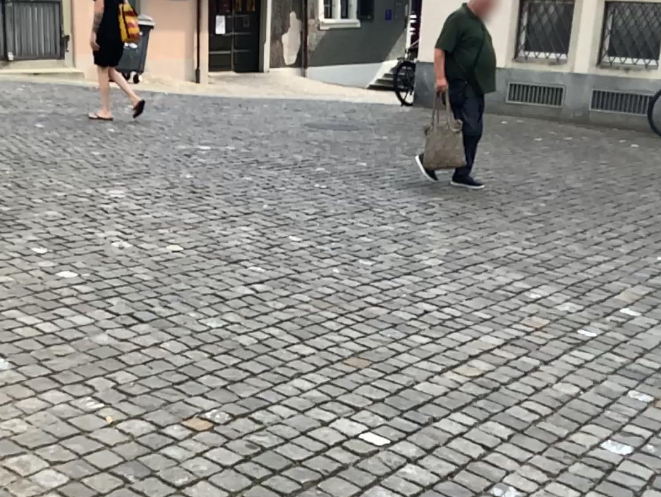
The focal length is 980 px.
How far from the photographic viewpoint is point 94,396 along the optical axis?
3.31 m

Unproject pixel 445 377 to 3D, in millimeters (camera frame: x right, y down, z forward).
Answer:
(453, 514, 3904)

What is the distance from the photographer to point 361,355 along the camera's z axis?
13.3 ft

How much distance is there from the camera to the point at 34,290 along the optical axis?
4374 mm

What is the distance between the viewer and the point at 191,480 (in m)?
2.81

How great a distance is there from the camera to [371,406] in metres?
3.53

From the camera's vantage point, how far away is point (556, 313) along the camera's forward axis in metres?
5.00

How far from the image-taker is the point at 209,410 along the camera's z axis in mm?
3314

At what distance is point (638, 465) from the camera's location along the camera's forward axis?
3.35m

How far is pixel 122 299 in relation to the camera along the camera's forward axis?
4390 mm
